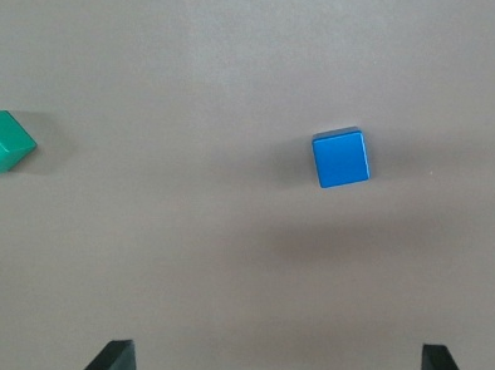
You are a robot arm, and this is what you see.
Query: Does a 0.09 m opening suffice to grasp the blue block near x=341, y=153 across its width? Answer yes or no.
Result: yes
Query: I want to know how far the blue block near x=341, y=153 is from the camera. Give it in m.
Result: 0.474
